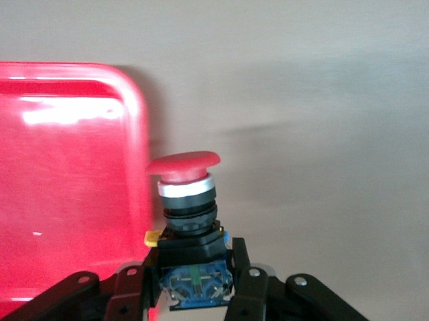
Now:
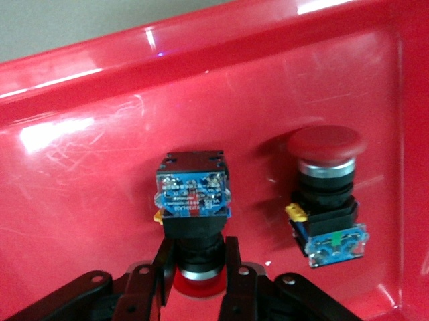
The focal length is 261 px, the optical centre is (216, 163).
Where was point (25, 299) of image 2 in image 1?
out of view
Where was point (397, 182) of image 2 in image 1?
[129, 200]
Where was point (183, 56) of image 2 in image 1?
out of view
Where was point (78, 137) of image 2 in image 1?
out of view
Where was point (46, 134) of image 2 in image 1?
out of view
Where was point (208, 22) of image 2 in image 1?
out of view
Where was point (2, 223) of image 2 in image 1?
out of view
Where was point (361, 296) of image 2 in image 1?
hidden
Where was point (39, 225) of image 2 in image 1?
out of view
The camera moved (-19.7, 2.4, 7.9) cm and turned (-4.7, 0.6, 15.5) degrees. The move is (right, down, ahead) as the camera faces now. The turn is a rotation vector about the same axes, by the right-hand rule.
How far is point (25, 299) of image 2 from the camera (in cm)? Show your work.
Match in image 1: out of view, so can't triangulate
Estimated depth ≈ 17.1 cm
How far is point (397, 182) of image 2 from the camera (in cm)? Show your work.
Match in image 1: (129, 200)
Lens distortion: small
Corrected for the turn = (129, 200) rotated by (4.7, -0.6, -15.5) degrees = (137, 201)
Shift in x = 137 - 397 = -260 px
Pixels from centre = 137 - 216 = -79 px
Depth = (focal length × move right - pixels from centre × move ahead) / shift = (261 × (-19.7) - (-79) × 7.9) / (-260) = (-5141.7 - (-624.1)) / (-260) = -4517.6 / (-260) = 17.4 cm
